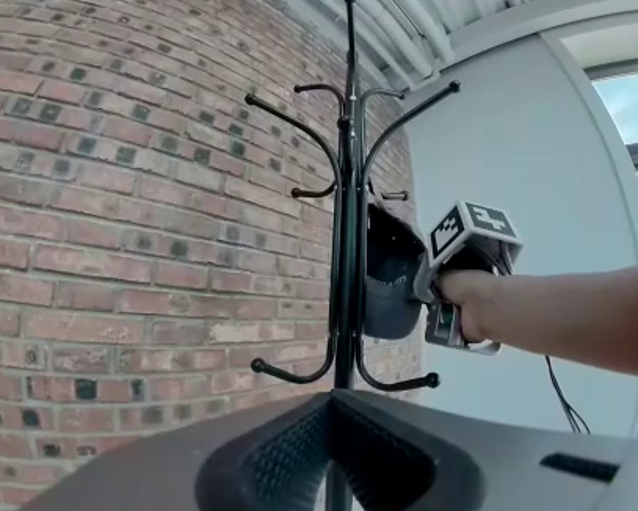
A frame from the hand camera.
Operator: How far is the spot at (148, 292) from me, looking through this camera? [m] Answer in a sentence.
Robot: The spot at (148, 292) is at a depth of 0.417 meters.
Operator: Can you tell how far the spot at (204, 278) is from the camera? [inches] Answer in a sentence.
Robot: Seen from the camera, the spot at (204, 278) lies at a depth of 19.7 inches.
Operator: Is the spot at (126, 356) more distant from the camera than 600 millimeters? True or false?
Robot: False.
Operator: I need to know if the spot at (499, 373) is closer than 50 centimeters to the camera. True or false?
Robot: False.
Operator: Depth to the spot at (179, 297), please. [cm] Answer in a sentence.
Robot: The spot at (179, 297) appears at a camera distance of 45.8 centimeters.
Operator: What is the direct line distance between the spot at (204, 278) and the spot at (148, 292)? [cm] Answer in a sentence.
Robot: Between the spot at (204, 278) and the spot at (148, 292), the distance is 12.3 centimeters.
